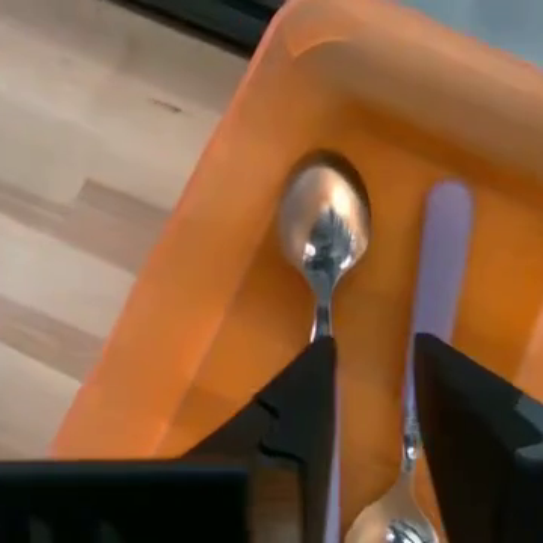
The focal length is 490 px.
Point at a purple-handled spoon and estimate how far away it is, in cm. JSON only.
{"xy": [391, 521], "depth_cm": 17.2}
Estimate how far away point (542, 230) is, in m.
0.184
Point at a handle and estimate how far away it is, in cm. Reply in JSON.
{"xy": [448, 219], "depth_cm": 18.0}
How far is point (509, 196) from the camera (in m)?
0.184
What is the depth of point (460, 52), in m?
0.132
